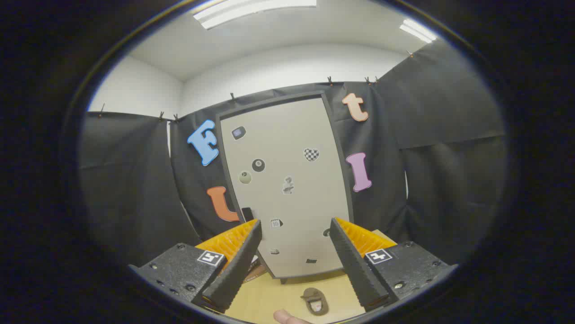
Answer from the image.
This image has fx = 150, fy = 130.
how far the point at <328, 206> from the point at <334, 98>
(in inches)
~38.2 in

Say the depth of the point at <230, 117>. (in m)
~0.461 m

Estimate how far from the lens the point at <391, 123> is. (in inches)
~38.9 in

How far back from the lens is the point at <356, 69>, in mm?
~1076 mm

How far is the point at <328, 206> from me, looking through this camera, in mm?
~459 mm

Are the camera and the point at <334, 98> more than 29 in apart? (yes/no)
yes

